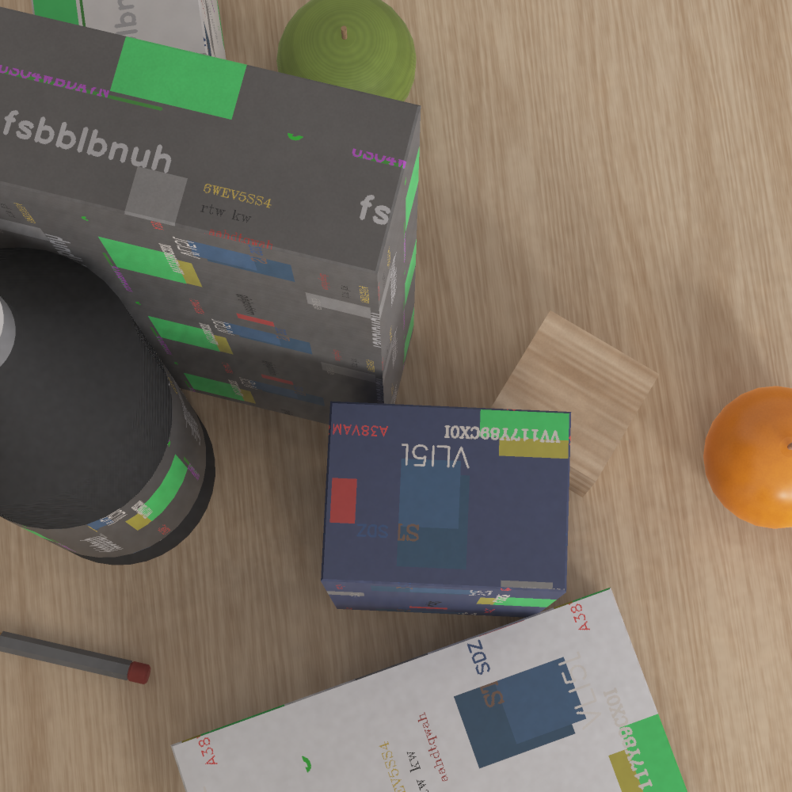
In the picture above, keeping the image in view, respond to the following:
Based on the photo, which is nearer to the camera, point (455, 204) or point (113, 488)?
point (113, 488)

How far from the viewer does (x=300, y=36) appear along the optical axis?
790mm

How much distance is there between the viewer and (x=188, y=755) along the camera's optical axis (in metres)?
0.74

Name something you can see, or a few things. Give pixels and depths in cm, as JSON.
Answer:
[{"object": "block", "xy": [580, 389], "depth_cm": 75.9}]

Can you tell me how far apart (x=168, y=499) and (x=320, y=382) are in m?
0.08

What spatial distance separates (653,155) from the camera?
2.746ft

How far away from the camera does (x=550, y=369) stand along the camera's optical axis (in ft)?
2.50

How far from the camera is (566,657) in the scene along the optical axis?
2.465ft

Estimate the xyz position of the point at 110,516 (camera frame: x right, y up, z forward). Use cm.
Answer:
(-10.8, -4.6, 65.4)

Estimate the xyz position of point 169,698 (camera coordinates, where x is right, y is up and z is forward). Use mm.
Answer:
(-103, -139, 790)

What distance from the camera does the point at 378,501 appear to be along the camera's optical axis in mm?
640

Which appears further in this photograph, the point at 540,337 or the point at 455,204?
the point at 455,204

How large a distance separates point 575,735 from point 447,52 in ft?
1.10

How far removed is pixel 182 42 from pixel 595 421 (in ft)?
0.79

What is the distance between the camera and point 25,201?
53.1 centimetres

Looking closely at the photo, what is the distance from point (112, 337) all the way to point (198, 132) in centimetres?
8.5

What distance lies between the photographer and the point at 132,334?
1.905 ft

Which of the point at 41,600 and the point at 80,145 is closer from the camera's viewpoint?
the point at 80,145
